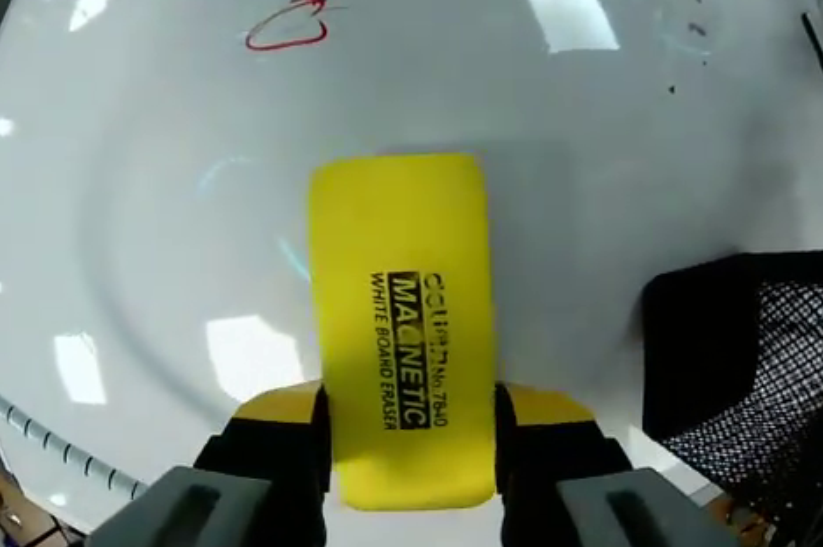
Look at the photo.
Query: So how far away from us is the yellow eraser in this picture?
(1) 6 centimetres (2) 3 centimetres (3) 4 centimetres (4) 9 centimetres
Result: (4) 9 centimetres
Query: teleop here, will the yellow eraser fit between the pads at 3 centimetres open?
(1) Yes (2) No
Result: (2) No
